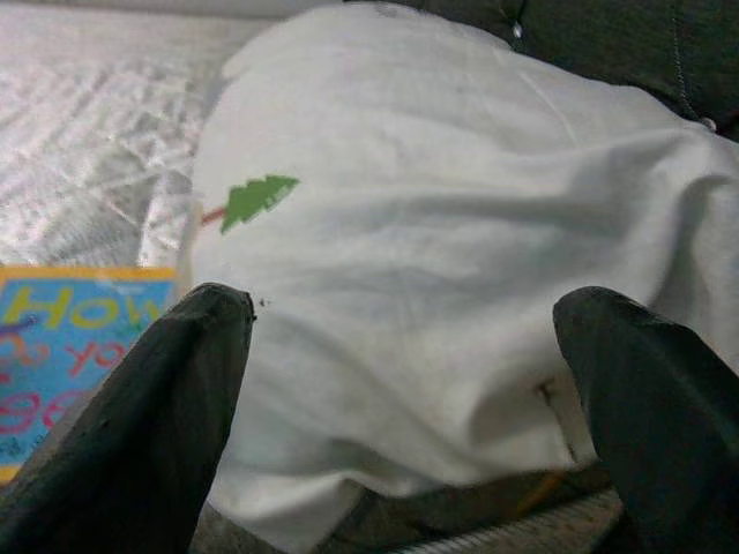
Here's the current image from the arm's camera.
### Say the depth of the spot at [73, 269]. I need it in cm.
Looks like 38.0 centimetres.

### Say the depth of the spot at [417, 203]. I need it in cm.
Looks like 21.7 centimetres.

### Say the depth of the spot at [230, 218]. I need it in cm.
Looks like 24.6 centimetres.

